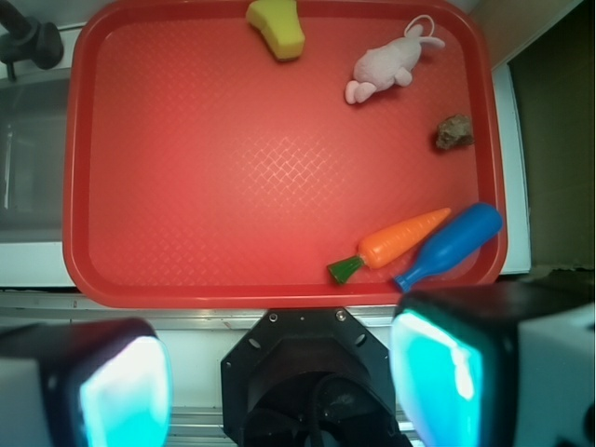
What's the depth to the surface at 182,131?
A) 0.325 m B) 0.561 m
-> A) 0.325 m
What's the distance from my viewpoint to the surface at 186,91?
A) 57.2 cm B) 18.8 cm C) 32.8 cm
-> C) 32.8 cm
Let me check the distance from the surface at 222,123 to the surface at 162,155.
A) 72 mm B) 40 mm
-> A) 72 mm
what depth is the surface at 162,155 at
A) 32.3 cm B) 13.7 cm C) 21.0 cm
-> A) 32.3 cm
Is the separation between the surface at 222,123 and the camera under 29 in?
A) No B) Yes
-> B) Yes
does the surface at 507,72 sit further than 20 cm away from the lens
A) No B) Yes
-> B) Yes
